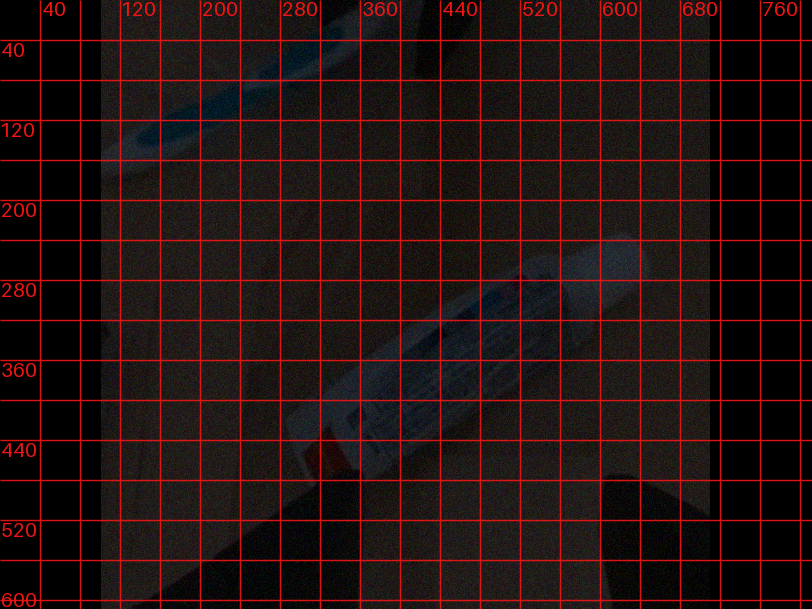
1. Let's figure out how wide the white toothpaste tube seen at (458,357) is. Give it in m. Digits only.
0.027
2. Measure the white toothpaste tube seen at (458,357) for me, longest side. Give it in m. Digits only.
0.100
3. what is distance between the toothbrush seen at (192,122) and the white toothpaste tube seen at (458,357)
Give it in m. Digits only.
0.122
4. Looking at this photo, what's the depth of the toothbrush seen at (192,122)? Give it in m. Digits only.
0.226
